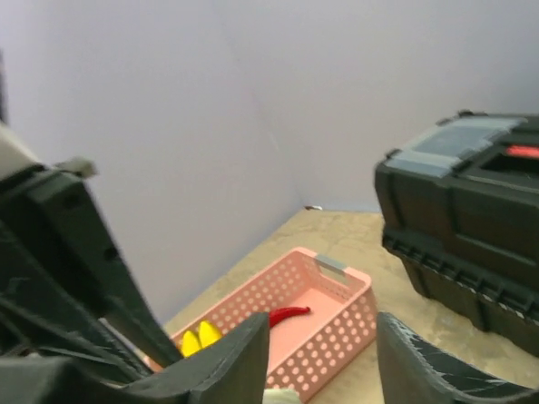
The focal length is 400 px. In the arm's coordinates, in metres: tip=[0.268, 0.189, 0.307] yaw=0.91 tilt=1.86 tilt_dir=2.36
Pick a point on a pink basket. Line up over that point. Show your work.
Pink basket: at (319, 339)
Where the gripper would land: below the picture
Offset right in the picture ≈ -0.090 m
Offset up in the picture ≈ 0.259 m
Picture right, in the arm's axes = (cos(yaw), sin(yaw)) = (cos(0.91), sin(0.91)) = (0.614, 0.790)
Picture up, in the arm's axes = (-sin(yaw), cos(yaw)) = (-0.790, 0.614)
Move = offset right × picture right + offset up × picture up = -0.090 × (0.614, 0.790) + 0.259 × (-0.790, 0.614) = (-0.260, 0.088) m
New position = tip + move = (0.268, 0.189) + (-0.260, 0.088) = (0.008, 0.277) m
Distance to move = √((-0.260)² + 0.088²) = 0.274 m
Lined up before the move (within 0.02 m)? 0.274 ≥ 0.02, so no
